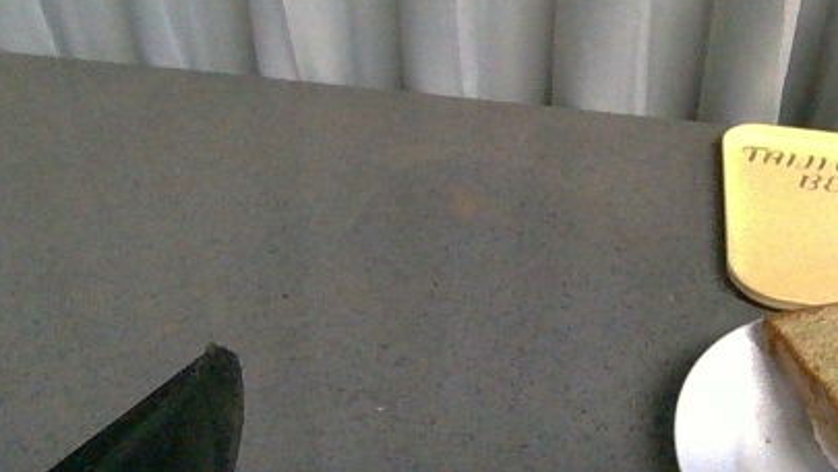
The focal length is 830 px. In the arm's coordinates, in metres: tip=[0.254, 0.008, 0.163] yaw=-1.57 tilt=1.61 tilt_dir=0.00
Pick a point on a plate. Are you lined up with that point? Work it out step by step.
Plate: pixel (745, 462)
Going straight down, the gripper lands: below the picture
Gap right in the picture: about 0.115 m
Gap up in the picture: about 0.199 m
Picture right, in the arm's axes = (cos(yaw), sin(yaw)) = (cos(-1.57), sin(-1.57)) = (0.001, -1.000)
Picture up, in the arm's axes = (-sin(yaw), cos(yaw)) = (1.000, 0.001)
Move = gap right * picture right + gap up * picture up = 0.115 * (0.001, -1.000) + 0.199 * (1.000, 0.001) = (0.199, -0.115) m
Goal = tip + move = (0.254, 0.008) + (0.199, -0.115) = (0.453, -0.107) m
Distance to move = sqrt(0.199^2 + (-0.115)^2) = 0.230 m
Lined up (within 0.02 m)? 0.230 >= 0.02, so no
